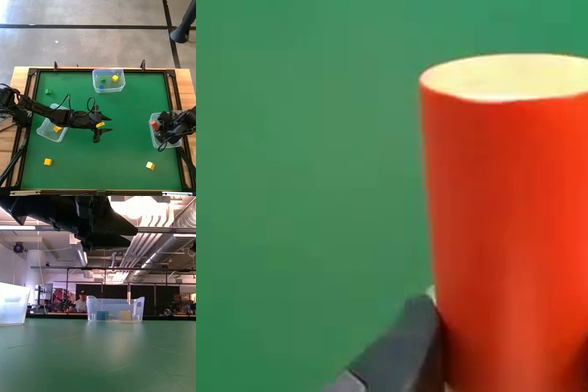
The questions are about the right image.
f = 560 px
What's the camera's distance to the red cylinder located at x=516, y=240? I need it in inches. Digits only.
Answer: 3.3
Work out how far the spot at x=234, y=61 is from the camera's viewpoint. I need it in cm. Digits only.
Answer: 24.8
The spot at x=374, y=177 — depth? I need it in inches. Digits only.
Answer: 8.9
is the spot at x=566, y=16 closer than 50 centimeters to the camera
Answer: yes
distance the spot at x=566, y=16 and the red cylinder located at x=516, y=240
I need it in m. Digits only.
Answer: 0.151
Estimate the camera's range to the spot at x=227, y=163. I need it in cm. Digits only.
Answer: 24.6
